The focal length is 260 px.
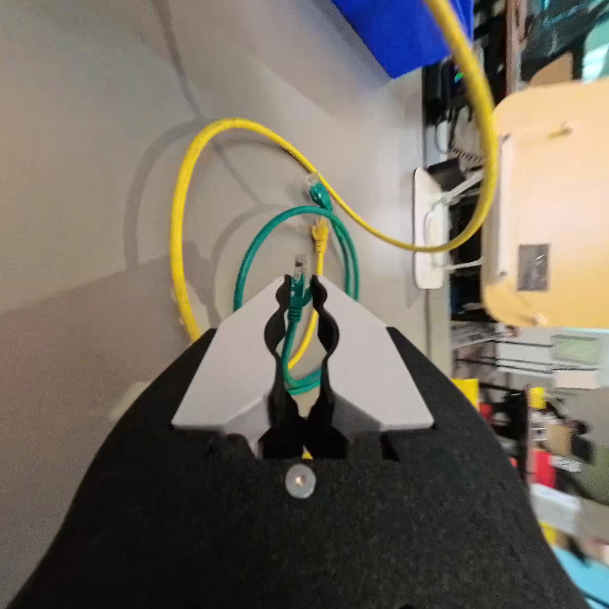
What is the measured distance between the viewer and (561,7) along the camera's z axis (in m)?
3.153

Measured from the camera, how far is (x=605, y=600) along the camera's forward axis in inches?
139.96

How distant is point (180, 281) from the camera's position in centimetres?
14.3

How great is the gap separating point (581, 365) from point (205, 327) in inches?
161.55

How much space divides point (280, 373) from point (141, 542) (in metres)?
0.045

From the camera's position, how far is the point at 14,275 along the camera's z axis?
11.4 centimetres

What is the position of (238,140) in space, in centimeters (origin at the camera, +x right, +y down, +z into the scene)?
(-5.1, -12.7, 19.8)

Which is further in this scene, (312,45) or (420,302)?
(420,302)

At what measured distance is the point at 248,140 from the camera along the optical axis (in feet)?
0.670

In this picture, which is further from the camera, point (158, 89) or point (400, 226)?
point (400, 226)

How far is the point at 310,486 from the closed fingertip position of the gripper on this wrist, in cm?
11.4

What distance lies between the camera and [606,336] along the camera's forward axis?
462.1cm

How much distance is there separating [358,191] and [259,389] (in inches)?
12.51

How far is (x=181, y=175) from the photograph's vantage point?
147 mm

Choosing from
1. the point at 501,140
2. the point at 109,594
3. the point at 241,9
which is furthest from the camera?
the point at 501,140

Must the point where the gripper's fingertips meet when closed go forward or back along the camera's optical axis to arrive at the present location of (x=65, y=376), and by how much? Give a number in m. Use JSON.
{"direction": "back", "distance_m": 0.025}

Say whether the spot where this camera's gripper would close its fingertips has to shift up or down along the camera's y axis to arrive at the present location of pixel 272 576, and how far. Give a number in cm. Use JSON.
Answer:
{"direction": "down", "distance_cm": 5.6}

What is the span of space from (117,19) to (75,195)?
102mm

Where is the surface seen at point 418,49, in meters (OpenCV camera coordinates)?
(0.149, -0.333, 0.335)

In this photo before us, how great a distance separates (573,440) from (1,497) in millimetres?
4955

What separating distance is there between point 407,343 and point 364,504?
2.10 inches

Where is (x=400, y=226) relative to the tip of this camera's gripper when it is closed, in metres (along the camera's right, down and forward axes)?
(0.162, -0.115, 0.276)

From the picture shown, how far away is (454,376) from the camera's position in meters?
3.356

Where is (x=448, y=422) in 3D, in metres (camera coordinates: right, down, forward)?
(0.036, 0.029, 0.064)

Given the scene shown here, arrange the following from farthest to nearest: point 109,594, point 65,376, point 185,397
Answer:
point 65,376
point 185,397
point 109,594

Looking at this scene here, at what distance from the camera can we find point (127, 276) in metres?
0.145

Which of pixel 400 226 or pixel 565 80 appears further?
pixel 565 80
